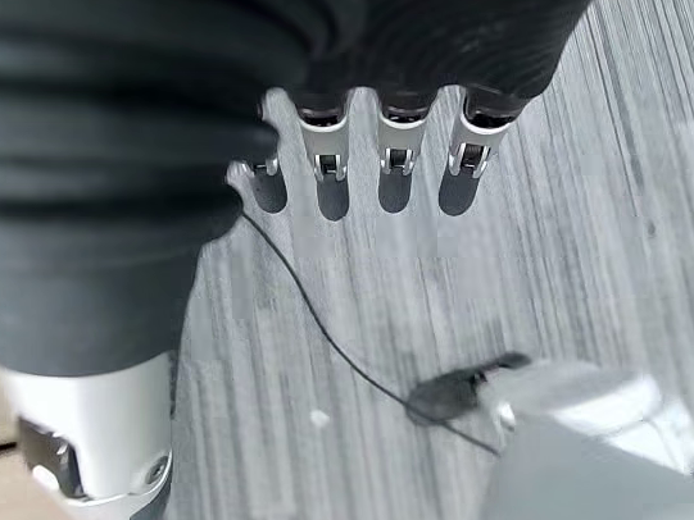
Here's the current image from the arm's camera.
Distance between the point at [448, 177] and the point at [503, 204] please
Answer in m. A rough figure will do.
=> Just about 0.48 m.
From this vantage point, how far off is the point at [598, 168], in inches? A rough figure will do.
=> About 24 in from the camera.
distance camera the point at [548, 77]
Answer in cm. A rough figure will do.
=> Maybe 10 cm.
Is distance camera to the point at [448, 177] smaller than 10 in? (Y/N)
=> Y
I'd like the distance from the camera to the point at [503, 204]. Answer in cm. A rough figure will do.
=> 61 cm from the camera.
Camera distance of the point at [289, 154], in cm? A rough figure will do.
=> 65 cm.
